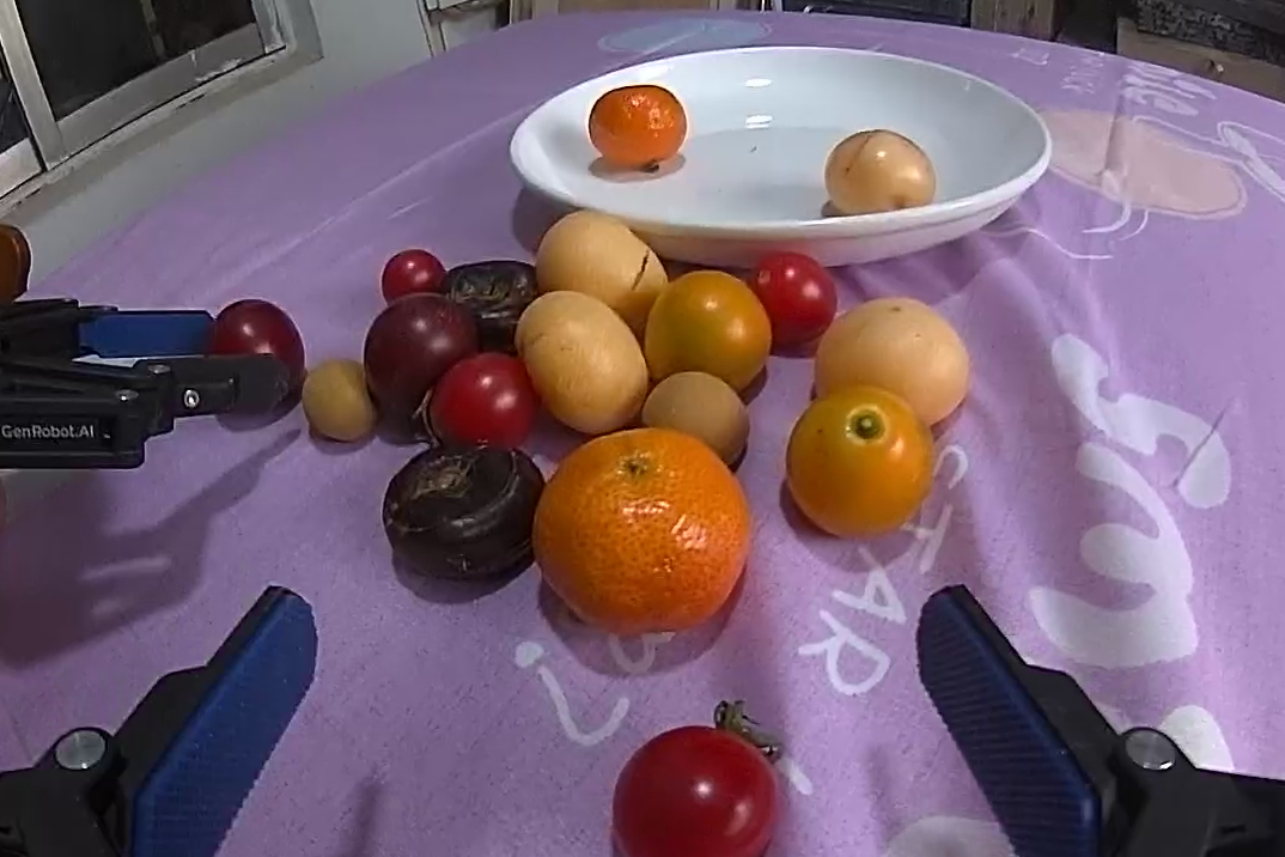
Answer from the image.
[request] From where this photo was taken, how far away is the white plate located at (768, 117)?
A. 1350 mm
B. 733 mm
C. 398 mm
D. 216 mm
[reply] C. 398 mm
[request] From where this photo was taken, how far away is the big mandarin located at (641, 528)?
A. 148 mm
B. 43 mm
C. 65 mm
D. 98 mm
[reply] A. 148 mm
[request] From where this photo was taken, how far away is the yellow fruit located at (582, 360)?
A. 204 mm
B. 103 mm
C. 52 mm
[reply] A. 204 mm
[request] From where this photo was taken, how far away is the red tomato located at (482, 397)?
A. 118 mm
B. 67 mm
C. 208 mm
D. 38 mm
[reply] C. 208 mm
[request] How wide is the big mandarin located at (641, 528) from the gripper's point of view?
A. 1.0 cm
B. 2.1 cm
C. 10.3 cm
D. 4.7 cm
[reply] D. 4.7 cm
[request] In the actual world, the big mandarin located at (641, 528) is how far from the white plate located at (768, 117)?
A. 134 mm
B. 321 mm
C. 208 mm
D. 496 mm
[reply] B. 321 mm
